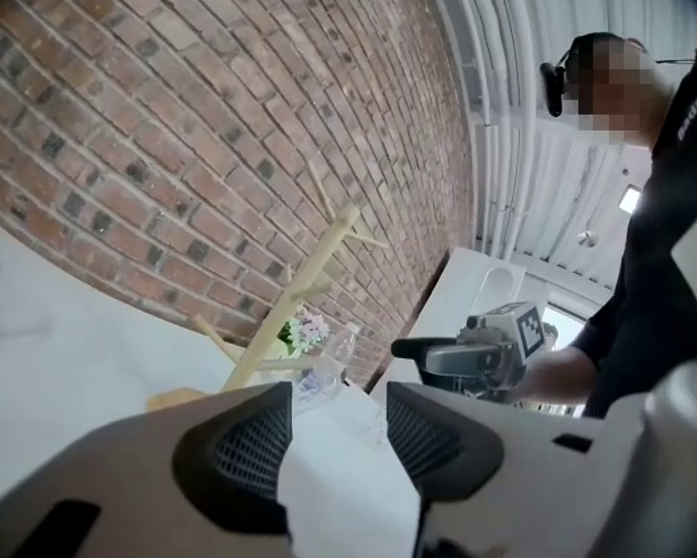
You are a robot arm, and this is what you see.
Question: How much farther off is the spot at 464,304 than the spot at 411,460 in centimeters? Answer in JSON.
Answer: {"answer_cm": 121.4}

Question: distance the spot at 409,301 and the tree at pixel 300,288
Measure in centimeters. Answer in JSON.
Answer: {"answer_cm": 122.3}

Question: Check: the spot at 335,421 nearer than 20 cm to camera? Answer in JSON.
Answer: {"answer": false}

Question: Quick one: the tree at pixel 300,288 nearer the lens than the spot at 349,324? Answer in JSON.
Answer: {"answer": true}

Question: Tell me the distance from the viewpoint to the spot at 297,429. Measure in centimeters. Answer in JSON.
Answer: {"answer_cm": 31.4}

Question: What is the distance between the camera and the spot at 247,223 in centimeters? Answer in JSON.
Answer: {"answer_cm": 42.5}

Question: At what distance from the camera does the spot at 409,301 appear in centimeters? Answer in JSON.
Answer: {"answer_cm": 133.4}

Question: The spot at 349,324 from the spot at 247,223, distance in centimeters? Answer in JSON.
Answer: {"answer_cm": 33.2}

